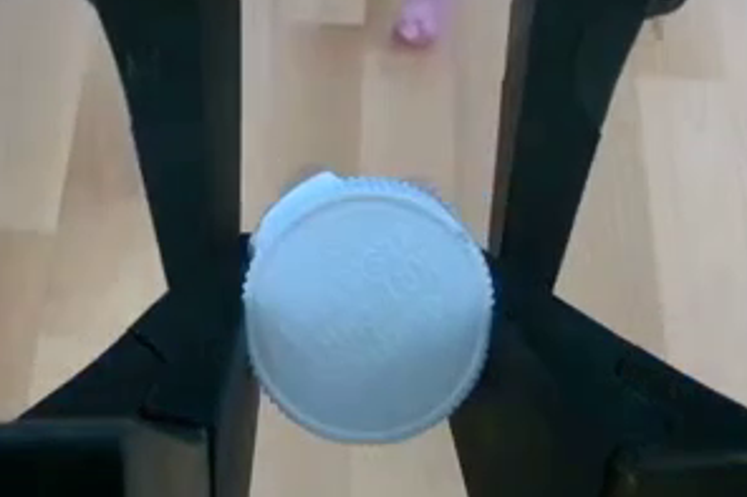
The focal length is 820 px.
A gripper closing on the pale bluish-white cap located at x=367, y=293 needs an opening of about 25 millimetres.
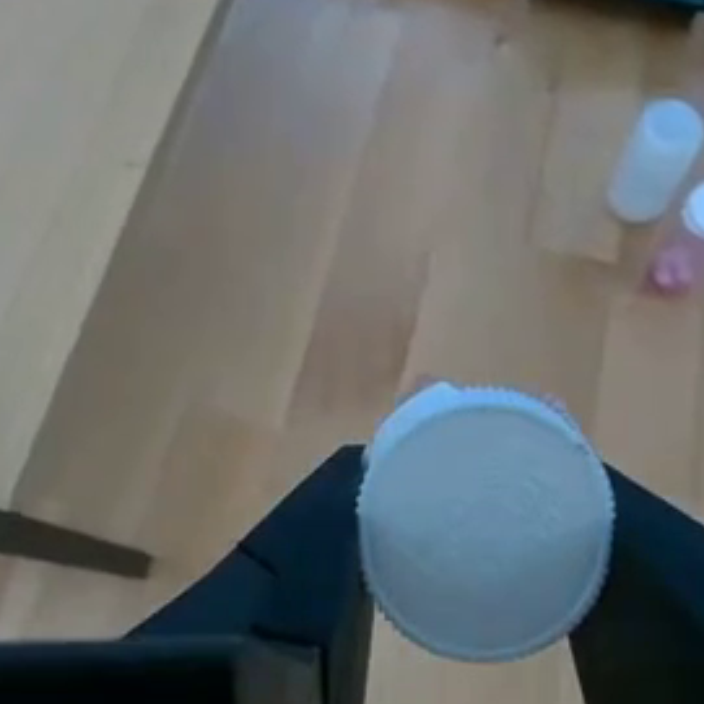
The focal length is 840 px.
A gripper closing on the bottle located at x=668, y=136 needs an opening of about 31 millimetres.
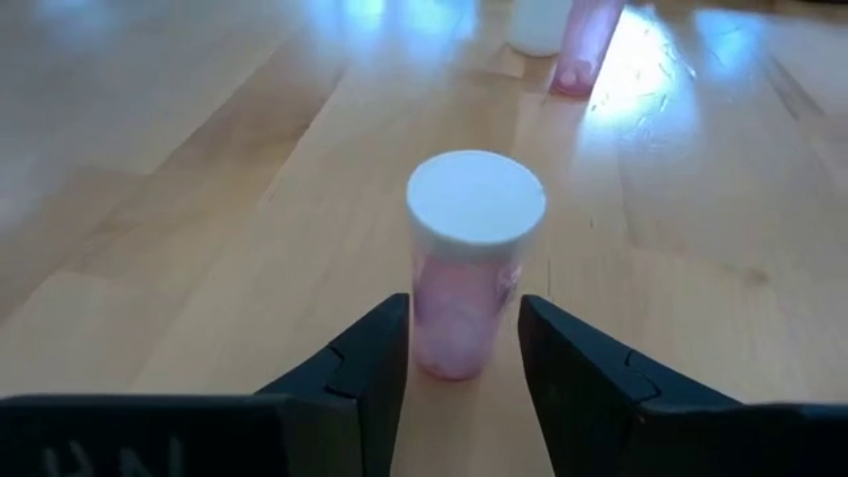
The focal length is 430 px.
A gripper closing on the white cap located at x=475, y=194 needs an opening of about 27 millimetres.
